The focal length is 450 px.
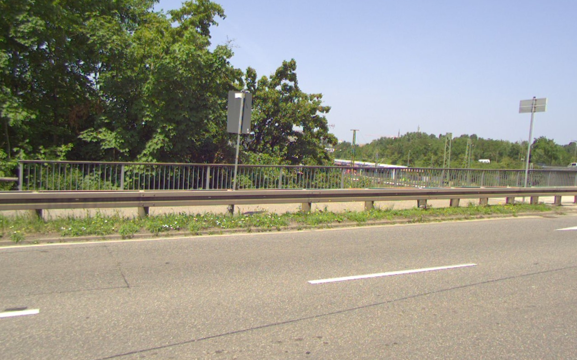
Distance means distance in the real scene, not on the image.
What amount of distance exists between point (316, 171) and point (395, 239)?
8.38 meters

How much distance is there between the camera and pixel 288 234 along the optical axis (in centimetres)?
876

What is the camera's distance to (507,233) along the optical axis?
1009 cm

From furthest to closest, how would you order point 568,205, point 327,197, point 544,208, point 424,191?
point 568,205, point 544,208, point 424,191, point 327,197

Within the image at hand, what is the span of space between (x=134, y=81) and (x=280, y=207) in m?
5.56

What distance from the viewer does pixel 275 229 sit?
9349 millimetres

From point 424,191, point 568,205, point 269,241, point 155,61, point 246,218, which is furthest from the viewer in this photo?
point 568,205

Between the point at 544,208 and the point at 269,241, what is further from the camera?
the point at 544,208

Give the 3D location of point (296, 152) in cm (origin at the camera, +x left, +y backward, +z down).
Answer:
(-27, -1730, -104)

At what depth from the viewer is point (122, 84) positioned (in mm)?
12205

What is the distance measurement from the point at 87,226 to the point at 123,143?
4.96m

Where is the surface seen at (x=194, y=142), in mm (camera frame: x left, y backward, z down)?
(3743, -17504, -1426)

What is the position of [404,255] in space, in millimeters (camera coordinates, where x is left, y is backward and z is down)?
(-1836, -7434, 1160)

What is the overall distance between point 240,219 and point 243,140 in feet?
30.1

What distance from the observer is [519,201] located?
15.2m

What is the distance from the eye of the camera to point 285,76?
62.2 ft

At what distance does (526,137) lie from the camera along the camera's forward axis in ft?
50.9

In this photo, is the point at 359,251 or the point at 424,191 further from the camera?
the point at 424,191

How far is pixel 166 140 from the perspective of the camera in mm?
12560

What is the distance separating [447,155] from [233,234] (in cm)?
2785

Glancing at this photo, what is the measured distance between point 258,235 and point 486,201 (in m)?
9.17

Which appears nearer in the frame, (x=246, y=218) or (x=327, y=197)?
(x=246, y=218)

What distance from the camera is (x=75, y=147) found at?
14343mm
